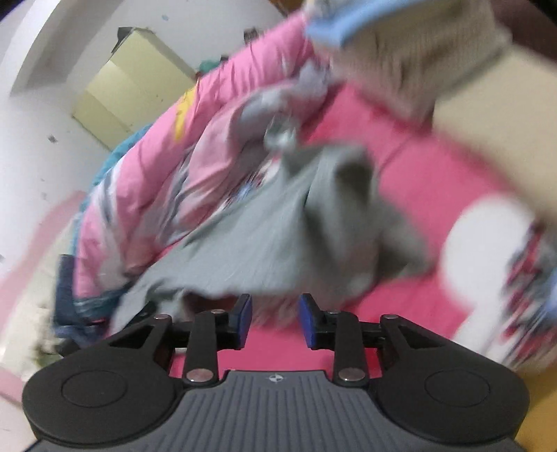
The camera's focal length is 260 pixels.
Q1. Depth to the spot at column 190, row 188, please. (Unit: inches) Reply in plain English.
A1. About 24.0 inches from the camera.

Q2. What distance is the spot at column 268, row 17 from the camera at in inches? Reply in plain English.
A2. Somewhere near 67.0 inches.

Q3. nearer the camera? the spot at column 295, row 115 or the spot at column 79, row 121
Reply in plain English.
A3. The spot at column 295, row 115 is in front.

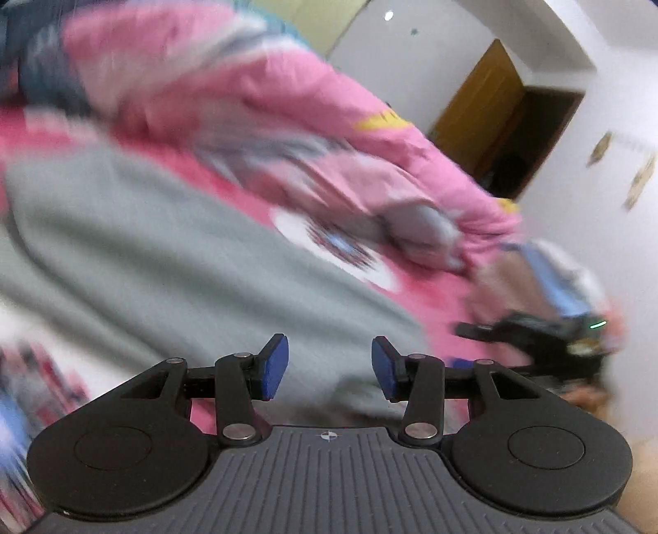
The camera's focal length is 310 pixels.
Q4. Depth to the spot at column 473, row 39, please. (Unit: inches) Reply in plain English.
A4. About 74.7 inches from the camera.

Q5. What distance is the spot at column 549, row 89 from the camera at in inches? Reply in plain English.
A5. Somewhere near 69.8 inches.

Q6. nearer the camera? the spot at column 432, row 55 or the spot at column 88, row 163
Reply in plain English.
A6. The spot at column 88, row 163 is in front.

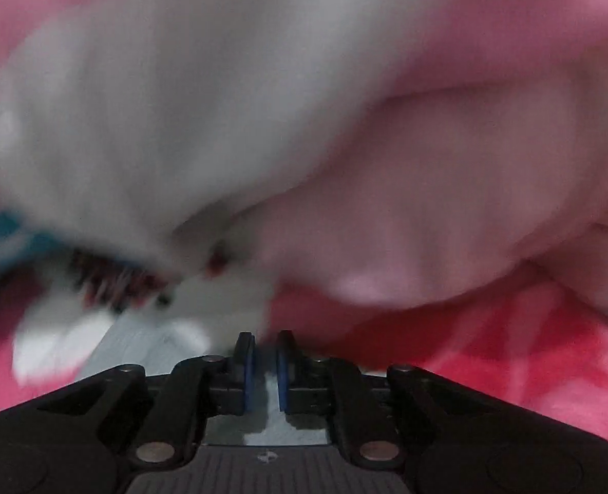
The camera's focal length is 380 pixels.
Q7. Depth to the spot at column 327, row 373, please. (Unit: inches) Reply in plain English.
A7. About 3.6 inches from the camera.

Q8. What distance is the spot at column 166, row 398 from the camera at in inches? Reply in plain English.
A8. Somewhere near 2.8 inches.

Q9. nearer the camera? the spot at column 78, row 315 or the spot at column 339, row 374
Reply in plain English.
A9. The spot at column 339, row 374 is in front.

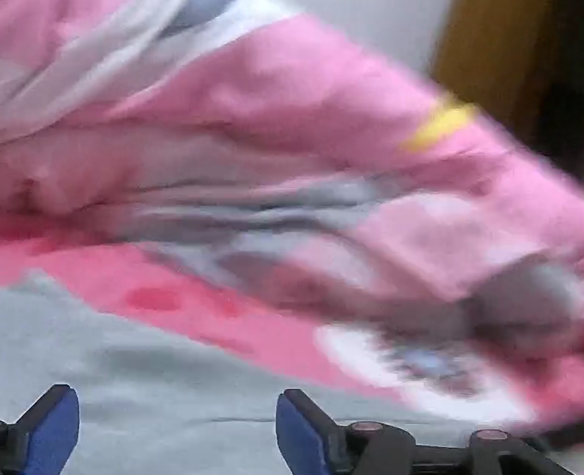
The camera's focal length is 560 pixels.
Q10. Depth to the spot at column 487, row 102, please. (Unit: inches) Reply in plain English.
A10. About 99.5 inches from the camera.

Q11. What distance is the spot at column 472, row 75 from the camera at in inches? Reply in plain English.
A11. Somewhere near 95.1 inches.

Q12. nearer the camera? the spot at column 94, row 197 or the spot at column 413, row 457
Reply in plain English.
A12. The spot at column 413, row 457 is in front.

